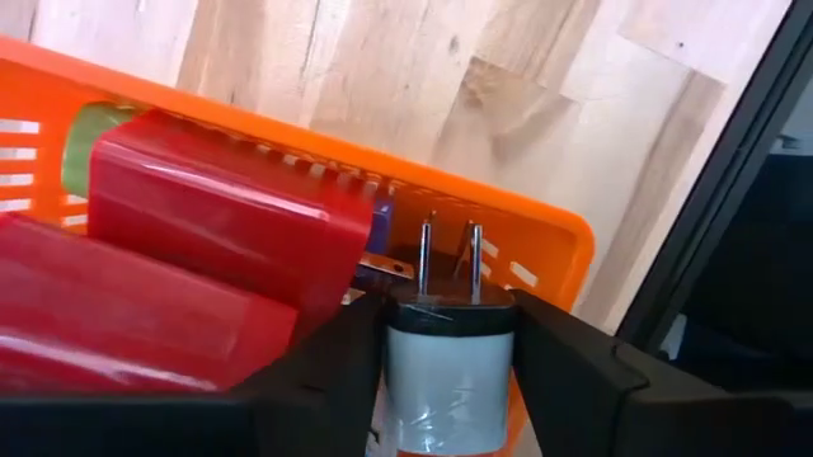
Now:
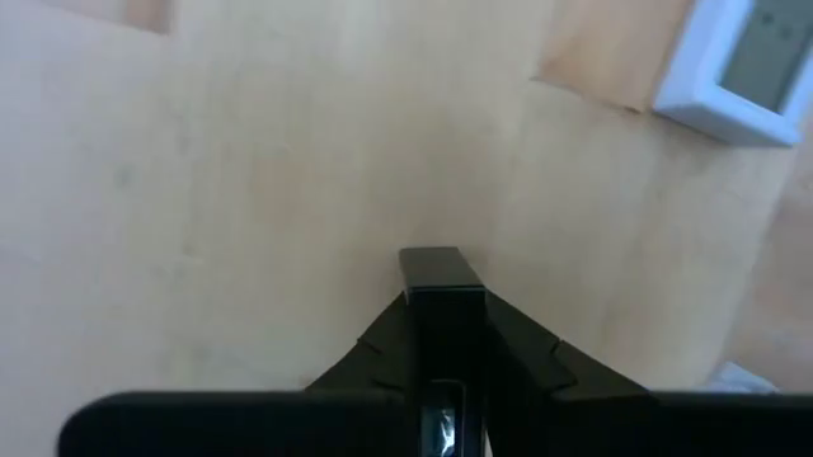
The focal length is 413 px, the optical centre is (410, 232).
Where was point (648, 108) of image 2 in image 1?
out of view
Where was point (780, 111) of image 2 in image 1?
out of view
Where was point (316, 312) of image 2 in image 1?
out of view
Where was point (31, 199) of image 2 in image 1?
out of view
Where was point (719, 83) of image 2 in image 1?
out of view
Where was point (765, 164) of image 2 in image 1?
out of view
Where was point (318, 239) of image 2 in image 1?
out of view
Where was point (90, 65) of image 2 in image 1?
out of view
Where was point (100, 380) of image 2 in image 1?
out of view
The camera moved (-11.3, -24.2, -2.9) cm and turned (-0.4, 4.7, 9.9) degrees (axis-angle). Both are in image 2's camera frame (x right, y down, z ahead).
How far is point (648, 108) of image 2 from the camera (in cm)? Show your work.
Match in image 1: out of view, so can't triangulate
Estimated depth ≈ 11.0 cm
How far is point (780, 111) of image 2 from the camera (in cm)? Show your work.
Match in image 1: out of view, so can't triangulate
Estimated depth ≈ 10.2 cm
